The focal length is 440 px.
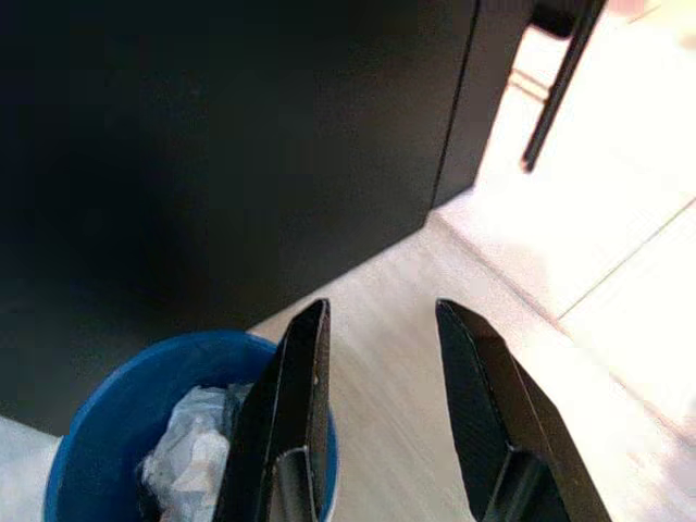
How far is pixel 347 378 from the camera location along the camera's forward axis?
723 mm

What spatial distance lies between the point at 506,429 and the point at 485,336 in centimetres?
2.2

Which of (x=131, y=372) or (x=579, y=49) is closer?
(x=131, y=372)

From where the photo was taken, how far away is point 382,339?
769 millimetres

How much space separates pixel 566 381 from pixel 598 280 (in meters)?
0.237

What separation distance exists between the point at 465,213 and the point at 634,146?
51.4 cm

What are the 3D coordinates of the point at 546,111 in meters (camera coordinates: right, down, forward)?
(0.394, -0.286, 0.867)

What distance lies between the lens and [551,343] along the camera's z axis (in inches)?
30.69

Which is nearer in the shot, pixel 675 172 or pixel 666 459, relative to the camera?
pixel 666 459

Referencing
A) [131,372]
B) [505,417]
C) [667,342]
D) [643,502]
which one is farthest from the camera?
[667,342]

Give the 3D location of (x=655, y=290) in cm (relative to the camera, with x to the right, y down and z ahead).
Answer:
(59.9, 6.8, 85.1)

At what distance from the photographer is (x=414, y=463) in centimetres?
64.9

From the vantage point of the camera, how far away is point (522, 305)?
2.690 feet

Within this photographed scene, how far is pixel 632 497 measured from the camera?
64.5 centimetres

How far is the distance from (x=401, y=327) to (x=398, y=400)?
0.433 ft

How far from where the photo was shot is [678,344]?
79.0cm

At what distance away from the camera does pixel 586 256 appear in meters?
0.889

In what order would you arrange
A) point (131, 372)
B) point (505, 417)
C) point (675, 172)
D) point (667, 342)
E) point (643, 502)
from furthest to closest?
1. point (675, 172)
2. point (667, 342)
3. point (643, 502)
4. point (131, 372)
5. point (505, 417)

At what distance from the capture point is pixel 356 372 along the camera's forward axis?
732mm

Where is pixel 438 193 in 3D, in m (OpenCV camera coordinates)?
(0.184, -0.127, 0.892)

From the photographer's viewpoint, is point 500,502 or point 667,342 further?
point 667,342

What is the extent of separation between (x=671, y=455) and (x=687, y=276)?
0.374 meters

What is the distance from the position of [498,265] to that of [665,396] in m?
0.346
